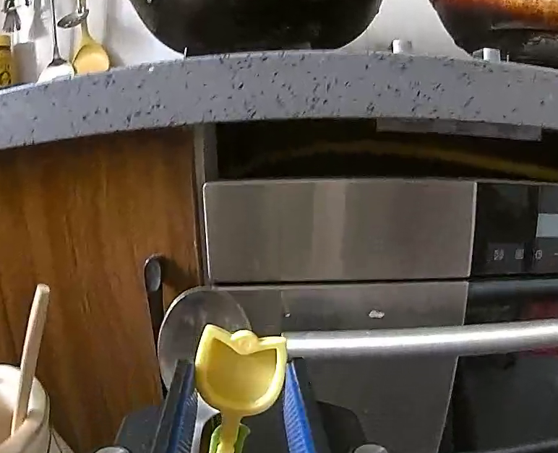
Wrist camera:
Query: Looking at this photo, what's the depth of point x=1, y=32? Tell me briefly.
Result: Looks like 78.3 centimeters.
Query: Looking at this photo, what's the depth of point x=342, y=113? Tell me briefly.
Result: Looks like 27.0 centimeters.
Query: Looking at this photo, what's the depth of point x=525, y=40? Tell me briefly.
Result: Looks like 48.8 centimeters.
Query: Looking at this photo, what's the depth of point x=61, y=223? Tell me briefly.
Result: Looks like 31.5 centimeters.
Query: Looking at this photo, what's the depth of point x=27, y=294? Tell me briefly.
Result: Looks like 32.8 centimeters.
Query: Looking at this photo, what's the depth of point x=531, y=74? Tell me briefly.
Result: Looks like 26.0 centimeters.
Query: Estimate depth: point x=438, y=256. Tell me briefly.
Result: Roughly 31.9 centimeters from the viewpoint.
Query: how far away is point x=342, y=113 from point x=27, y=294
Tell me briefly.
Result: Best guess: 28.6 centimeters.
